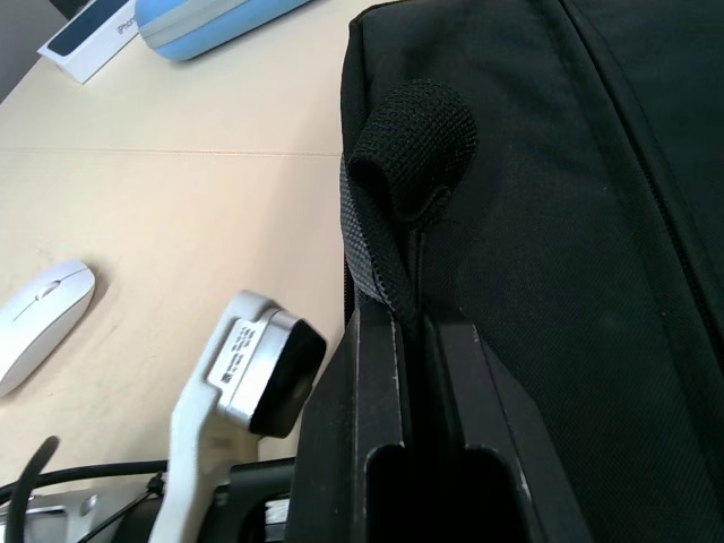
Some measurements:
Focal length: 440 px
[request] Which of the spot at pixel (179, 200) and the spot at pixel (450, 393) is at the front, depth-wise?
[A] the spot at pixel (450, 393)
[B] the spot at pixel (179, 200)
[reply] [A]
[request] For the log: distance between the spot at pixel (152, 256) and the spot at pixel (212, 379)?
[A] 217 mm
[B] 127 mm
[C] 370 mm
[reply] [A]
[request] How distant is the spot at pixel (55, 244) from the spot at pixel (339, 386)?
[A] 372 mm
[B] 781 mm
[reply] [A]
